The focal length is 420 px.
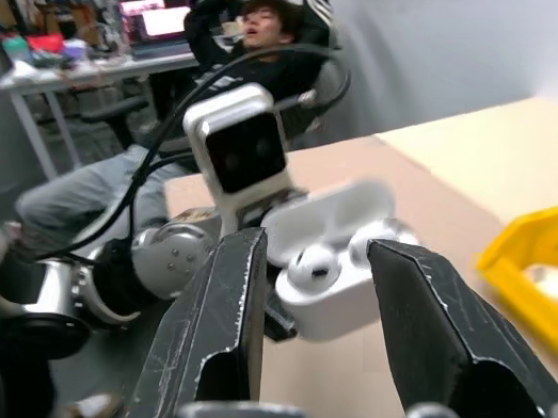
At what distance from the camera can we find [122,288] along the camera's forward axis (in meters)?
0.324

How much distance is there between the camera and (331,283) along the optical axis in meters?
0.140

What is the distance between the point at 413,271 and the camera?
75mm

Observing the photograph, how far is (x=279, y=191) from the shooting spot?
0.779 ft

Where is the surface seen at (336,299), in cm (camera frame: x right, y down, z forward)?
(1.9, 3.0, 13.8)

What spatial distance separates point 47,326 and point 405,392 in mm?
303

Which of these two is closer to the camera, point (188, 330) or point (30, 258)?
point (188, 330)

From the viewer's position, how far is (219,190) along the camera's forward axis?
22.5 centimetres

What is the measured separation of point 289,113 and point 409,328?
0.180m

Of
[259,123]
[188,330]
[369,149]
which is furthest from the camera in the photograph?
[369,149]

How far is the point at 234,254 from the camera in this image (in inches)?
3.01

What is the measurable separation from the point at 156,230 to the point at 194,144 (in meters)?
0.126

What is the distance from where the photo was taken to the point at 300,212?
0.151 m

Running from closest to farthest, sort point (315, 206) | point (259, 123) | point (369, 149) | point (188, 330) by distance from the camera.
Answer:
point (188, 330) < point (315, 206) < point (259, 123) < point (369, 149)

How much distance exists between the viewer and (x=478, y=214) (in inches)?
20.43

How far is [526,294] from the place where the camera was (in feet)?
1.124

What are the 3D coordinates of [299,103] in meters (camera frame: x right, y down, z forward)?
(0.011, -0.059, 0.237)

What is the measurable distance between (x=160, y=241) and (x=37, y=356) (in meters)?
0.131

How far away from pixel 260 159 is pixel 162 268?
0.441 feet

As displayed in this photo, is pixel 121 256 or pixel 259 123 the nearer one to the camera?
pixel 259 123

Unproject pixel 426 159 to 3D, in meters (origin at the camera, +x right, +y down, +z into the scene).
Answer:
(0.242, -0.082, 0.684)

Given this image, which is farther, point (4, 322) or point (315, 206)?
point (4, 322)
